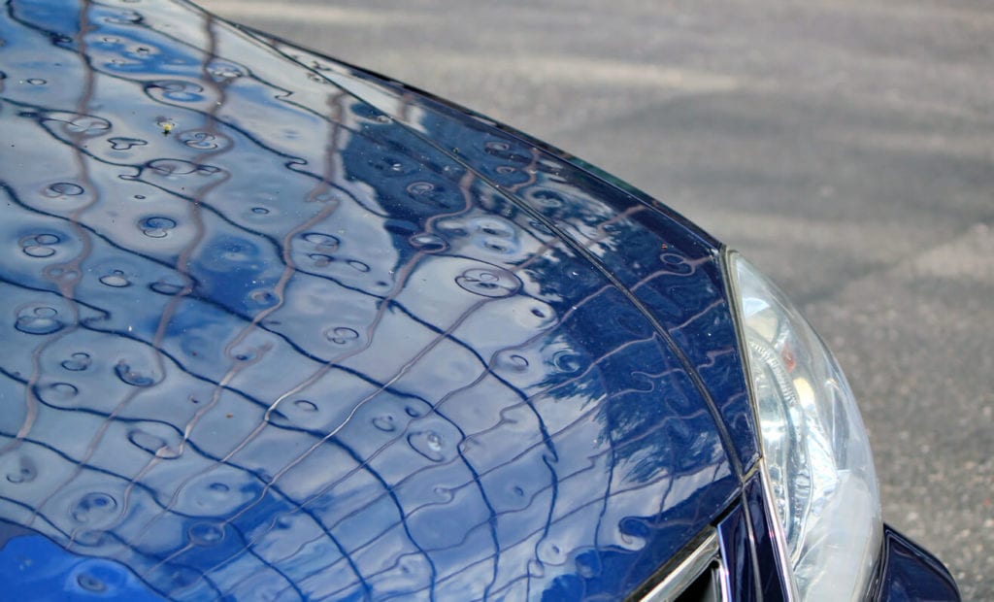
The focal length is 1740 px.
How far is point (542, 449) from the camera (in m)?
1.594
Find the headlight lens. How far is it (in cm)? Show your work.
Location: (811, 445)
Edge pixels: (739, 256), (852, 597)
Size in pixels = √((852 - 739)² + (597 - 256)²) = 359 px
True size ≈ 38.0 cm
Depth = focal length · true size / size in pixels = 1740 · 38.0 / 359 = 184.2 cm
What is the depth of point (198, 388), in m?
1.570
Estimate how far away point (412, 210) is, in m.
1.852
